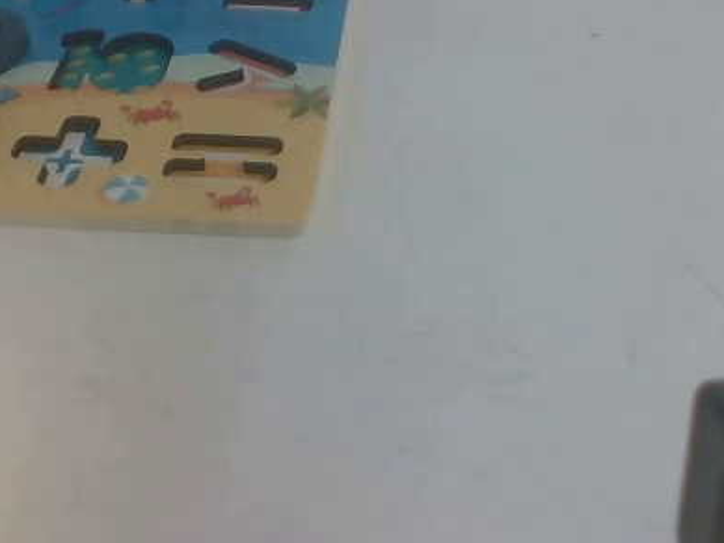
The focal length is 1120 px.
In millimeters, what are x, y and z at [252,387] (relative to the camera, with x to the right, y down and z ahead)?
(-29, 31, 300)

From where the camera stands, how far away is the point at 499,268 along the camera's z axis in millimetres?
328

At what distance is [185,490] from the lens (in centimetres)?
27.6

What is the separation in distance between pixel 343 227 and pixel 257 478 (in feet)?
0.313

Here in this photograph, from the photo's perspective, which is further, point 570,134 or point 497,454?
point 570,134

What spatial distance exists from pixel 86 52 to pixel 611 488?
24.9cm

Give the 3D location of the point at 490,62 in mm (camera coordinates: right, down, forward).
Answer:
(47, -76, 408)

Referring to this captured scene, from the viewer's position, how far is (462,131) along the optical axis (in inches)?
14.92

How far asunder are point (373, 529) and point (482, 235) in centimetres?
10.9

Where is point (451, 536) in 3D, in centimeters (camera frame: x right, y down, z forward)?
(2.0, 6.1, 26.1)

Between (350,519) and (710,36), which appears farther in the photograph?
(710,36)

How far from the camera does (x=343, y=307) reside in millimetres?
319

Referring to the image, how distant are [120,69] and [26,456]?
0.165 meters

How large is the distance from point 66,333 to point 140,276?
0.029 meters

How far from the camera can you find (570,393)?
291 mm

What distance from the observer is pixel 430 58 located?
1.352 ft

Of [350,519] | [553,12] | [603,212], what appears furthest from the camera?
[553,12]

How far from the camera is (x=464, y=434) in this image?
0.927 feet

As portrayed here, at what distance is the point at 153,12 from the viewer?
0.425 m

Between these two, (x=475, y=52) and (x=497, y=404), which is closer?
(x=497, y=404)

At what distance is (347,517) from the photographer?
26.7 cm

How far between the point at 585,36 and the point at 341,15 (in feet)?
0.300

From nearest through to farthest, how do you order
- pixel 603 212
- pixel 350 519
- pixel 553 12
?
pixel 350 519 → pixel 603 212 → pixel 553 12
